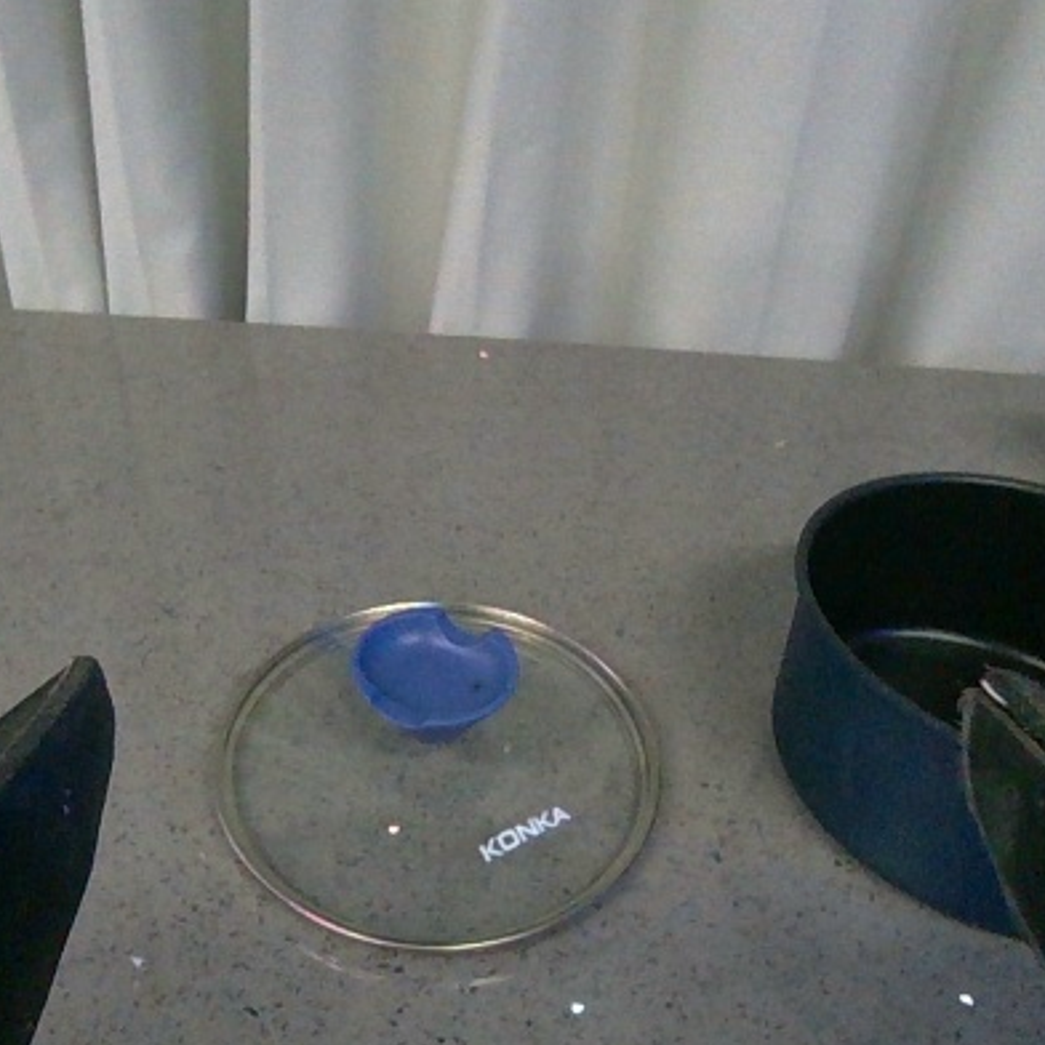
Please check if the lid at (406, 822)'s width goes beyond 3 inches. Yes
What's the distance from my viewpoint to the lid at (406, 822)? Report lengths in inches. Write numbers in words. Fifteen inches
